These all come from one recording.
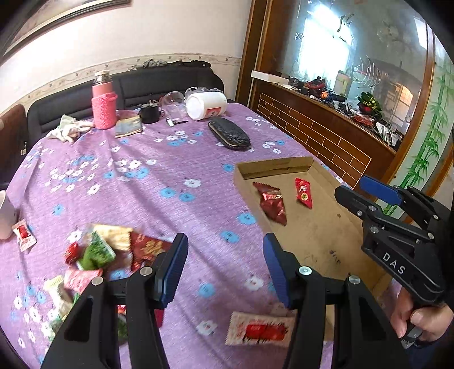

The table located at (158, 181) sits 28.5 cm from the camera.
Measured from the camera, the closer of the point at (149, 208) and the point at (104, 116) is the point at (149, 208).
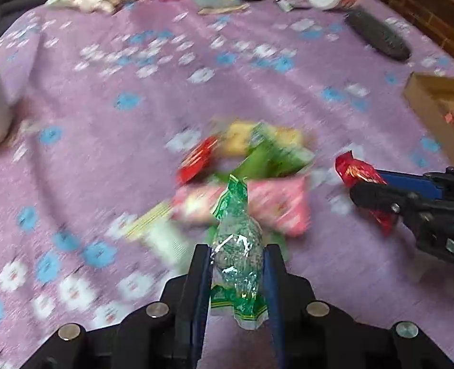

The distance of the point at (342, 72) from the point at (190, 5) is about 29.1 cm.
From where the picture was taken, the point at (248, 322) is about 11.3 cm away.
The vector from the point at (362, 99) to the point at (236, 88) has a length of 15.0 cm.
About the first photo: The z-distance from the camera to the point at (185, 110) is 49.9 cm.
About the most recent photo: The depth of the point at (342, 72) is 34.1 cm.
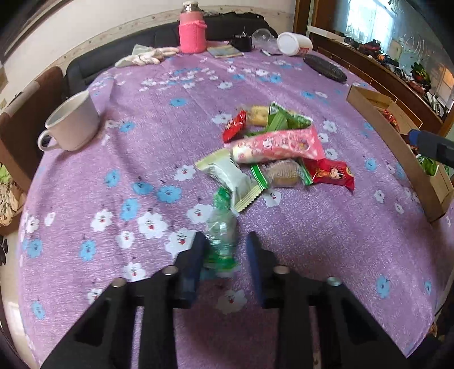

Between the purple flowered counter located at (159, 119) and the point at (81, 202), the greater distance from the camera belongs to the purple flowered counter located at (159, 119).
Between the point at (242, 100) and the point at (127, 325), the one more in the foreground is the point at (127, 325).
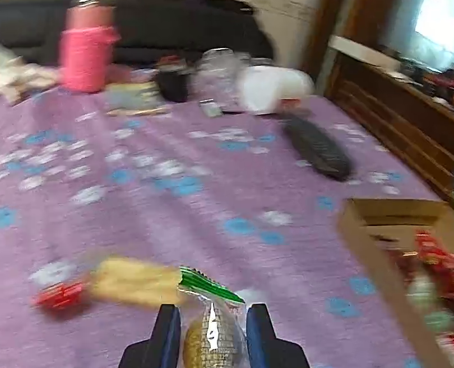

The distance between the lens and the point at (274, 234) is 33.0 cm.
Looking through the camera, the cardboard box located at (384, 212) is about 38.8 cm away.
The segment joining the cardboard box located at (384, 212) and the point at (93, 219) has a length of 32.6 cm.
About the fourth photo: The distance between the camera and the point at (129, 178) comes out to 34.8 cm.
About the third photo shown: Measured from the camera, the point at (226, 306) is 10.3 cm away.
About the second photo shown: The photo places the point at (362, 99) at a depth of 30.8 cm.
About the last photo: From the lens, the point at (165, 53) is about 141.1 cm away.
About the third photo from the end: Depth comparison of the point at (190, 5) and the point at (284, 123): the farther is the point at (190, 5).
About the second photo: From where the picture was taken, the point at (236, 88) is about 29.8 cm away.
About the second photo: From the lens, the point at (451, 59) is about 42.4 cm away.
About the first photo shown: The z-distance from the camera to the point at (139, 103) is 114.3 cm.
